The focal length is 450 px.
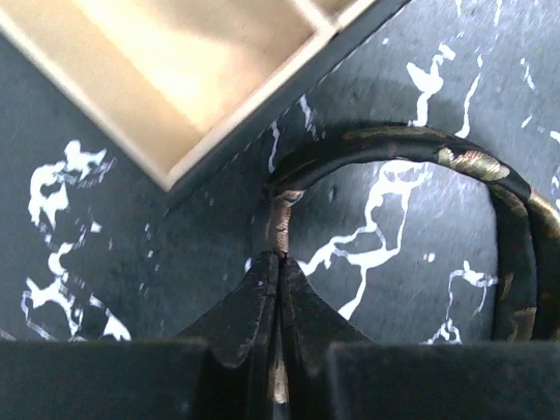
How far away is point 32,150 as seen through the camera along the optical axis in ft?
0.572

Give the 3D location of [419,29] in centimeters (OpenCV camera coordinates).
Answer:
(4.6, -5.9, 14.5)

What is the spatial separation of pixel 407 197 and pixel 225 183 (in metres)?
0.070

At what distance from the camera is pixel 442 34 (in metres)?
0.145

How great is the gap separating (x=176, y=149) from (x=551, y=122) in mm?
127

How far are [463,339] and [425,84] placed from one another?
11.2cm

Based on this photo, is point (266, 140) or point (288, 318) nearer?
point (288, 318)

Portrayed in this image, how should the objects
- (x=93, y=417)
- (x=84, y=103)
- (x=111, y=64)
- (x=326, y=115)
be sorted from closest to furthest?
1. (x=93, y=417)
2. (x=84, y=103)
3. (x=111, y=64)
4. (x=326, y=115)

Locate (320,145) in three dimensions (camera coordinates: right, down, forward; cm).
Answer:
(1.4, -2.3, 16.0)

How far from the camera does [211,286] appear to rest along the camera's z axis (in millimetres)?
193

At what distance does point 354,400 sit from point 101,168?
0.165 meters

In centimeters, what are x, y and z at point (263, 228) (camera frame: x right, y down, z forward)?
(-0.6, 0.7, 17.9)

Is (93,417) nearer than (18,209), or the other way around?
(93,417)

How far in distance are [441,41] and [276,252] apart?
9.2cm

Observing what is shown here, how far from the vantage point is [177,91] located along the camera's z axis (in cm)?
15.6

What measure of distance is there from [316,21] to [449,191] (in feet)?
0.302

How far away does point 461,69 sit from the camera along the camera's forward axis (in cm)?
14.9

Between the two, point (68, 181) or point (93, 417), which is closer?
point (93, 417)

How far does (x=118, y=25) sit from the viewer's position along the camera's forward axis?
14.8cm

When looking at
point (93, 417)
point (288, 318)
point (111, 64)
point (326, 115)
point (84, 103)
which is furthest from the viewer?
point (326, 115)

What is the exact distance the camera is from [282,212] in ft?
0.538

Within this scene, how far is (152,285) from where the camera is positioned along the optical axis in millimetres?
196

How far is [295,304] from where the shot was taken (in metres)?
0.097
